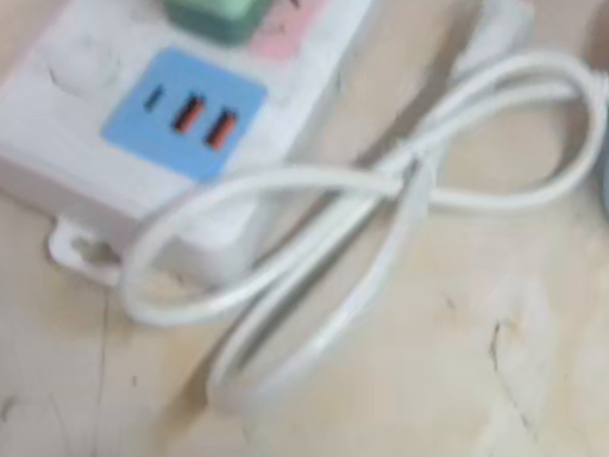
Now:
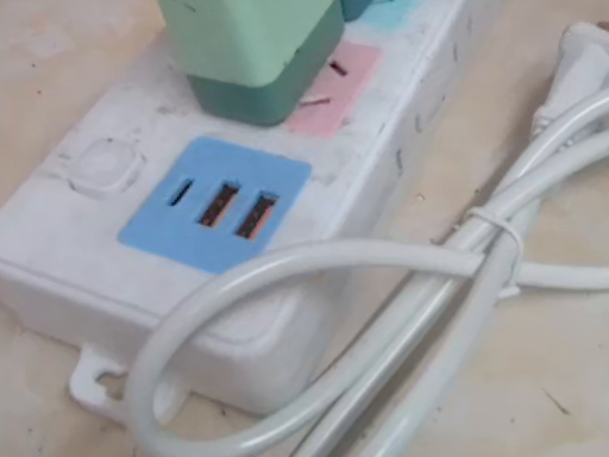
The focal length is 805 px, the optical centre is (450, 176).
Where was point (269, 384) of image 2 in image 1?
[226, 266]
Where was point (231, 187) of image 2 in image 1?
[197, 98]
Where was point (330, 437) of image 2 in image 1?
[270, 309]
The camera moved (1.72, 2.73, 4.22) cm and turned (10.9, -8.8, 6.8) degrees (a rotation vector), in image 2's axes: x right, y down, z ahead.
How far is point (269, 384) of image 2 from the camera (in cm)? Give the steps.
Same point in image 1: (226, 266)
Lens distortion: small, but non-square pixels can throw off triangulation
Depth ≈ 17.0 cm
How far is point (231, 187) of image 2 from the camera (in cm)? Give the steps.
Same point in image 1: (197, 98)
Lens distortion: small
Corrected for the turn = (197, 98) rotated by (-10.9, 8.8, -6.8) degrees = (329, 274)
Disparity in x = 329 - 231 = 98 px
Pixels from centre = 329 - 450 = -121 px
Depth = (focal length · move right - pixels from centre · move ahead) / disparity = (805 · 1.72 - (-121) · 4.22) / 98 = (1384.6 - (-510.62)) / 98 = 1895.22 / 98 = 19.3 cm
